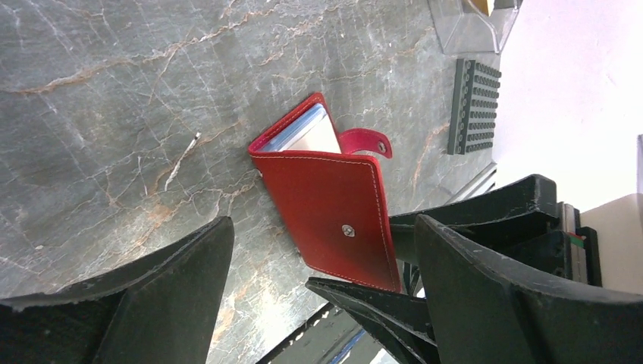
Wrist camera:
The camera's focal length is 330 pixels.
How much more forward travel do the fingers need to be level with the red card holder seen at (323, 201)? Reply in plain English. Something like 0.033 m.
